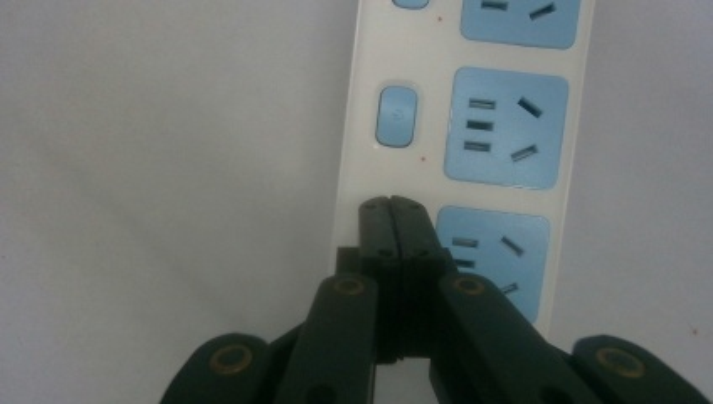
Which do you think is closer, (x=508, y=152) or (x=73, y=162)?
(x=508, y=152)

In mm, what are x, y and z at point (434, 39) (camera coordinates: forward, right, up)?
(110, 24, 49)

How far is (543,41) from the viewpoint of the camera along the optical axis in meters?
0.108

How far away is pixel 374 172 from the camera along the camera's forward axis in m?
0.113

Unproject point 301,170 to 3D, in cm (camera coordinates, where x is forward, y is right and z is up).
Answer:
(14.2, -2.1, 1.2)

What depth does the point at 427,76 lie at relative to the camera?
11.1 centimetres

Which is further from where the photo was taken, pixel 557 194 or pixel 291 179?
pixel 291 179

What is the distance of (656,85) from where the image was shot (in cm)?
13.7

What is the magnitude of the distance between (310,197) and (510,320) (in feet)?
0.311

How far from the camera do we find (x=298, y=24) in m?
0.140

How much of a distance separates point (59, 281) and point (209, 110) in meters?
0.093

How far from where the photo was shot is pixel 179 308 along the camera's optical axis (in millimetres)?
146

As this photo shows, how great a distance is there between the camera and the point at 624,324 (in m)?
0.141

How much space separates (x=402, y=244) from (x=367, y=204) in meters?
0.034

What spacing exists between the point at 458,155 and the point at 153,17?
0.128 metres

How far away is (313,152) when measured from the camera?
0.142m

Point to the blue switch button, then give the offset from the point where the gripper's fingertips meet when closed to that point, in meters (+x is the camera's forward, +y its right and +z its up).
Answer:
(396, 116), offset (-0.001, 0.003, 0.032)

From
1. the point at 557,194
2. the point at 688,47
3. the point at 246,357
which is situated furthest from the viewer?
the point at 688,47
